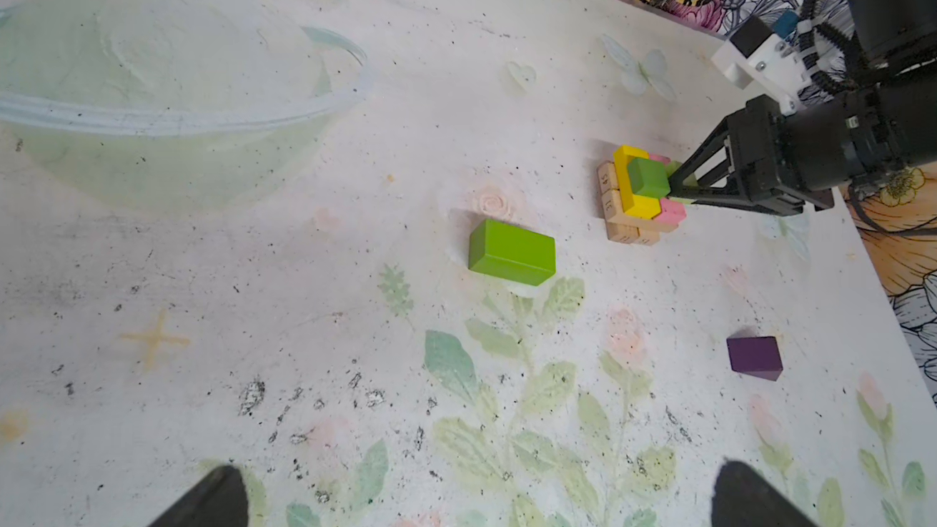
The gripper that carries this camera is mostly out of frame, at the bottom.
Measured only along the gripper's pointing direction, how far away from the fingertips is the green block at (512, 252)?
9.7 in
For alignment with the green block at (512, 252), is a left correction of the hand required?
no
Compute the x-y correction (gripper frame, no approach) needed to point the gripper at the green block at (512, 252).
right 1.0 in and down 3.6 in
